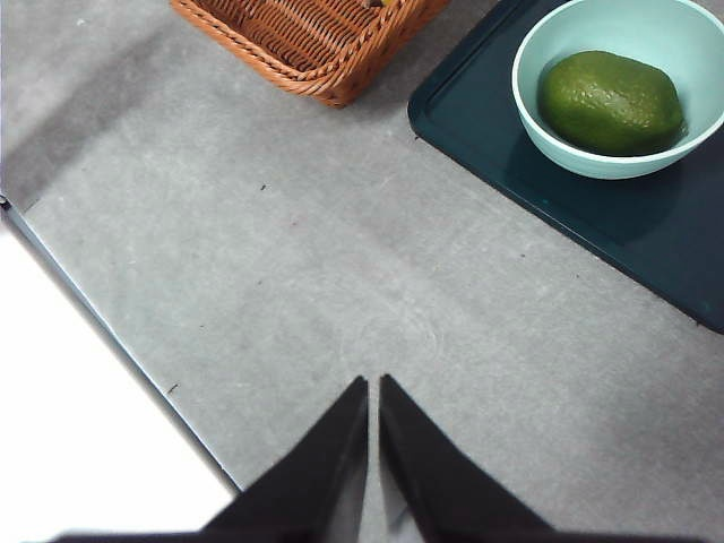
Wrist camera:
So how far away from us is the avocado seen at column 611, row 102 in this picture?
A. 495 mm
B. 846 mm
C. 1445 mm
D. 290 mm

D

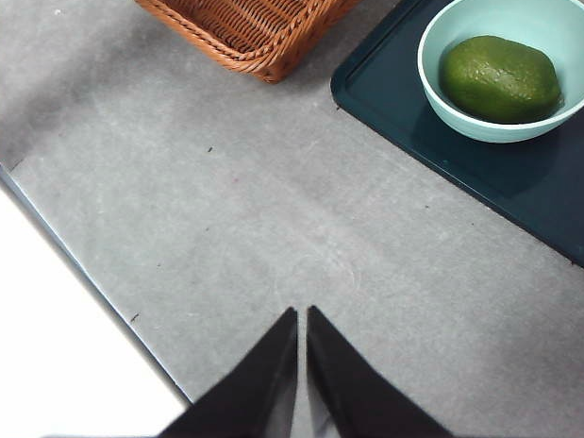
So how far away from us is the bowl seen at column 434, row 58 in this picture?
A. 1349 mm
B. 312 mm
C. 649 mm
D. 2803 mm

B

